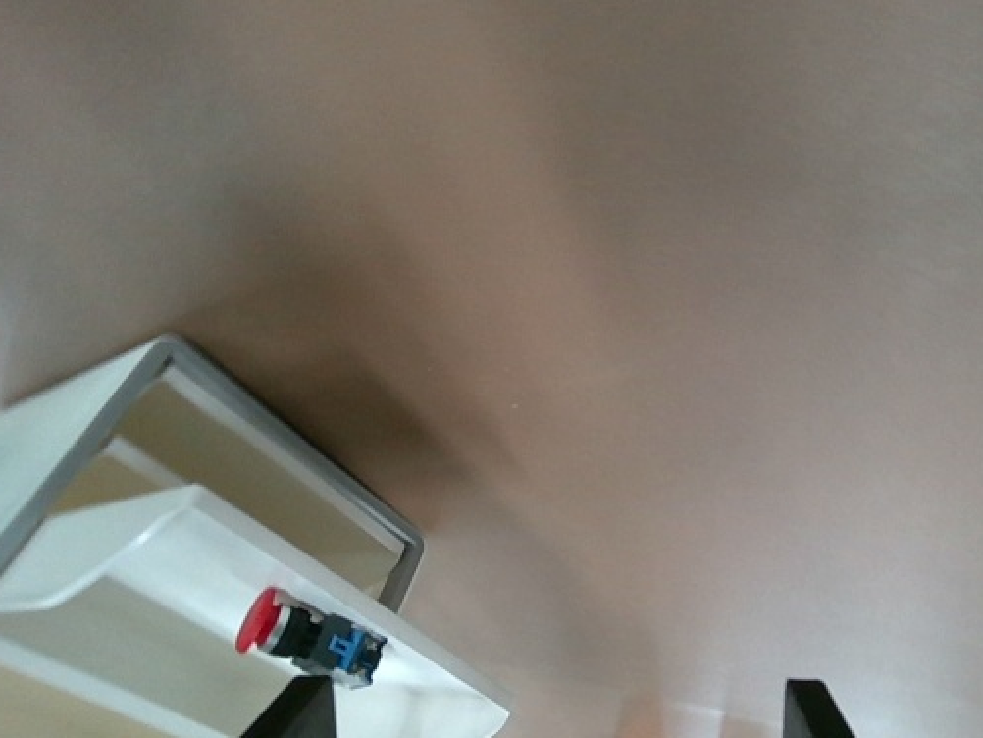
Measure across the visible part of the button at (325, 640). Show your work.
Actual size ≈ 8.1 cm
Opposite edges: (246, 616), (381, 658)
Size in pixels = √((381 - 246)² + (658 - 616)²) = 141 px
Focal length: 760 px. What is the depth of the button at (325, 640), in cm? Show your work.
Depth = focal length × actual size / size in pixels = 760 × 8.1 / 141 = 43.7 cm
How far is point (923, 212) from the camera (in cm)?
30.7
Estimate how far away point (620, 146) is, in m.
0.322
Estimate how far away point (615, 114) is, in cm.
31.1
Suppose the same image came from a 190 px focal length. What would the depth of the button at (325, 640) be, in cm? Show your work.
Depth = focal length × actual size / size in pixels = 190 × 8.1 / 141 = 10.9 cm
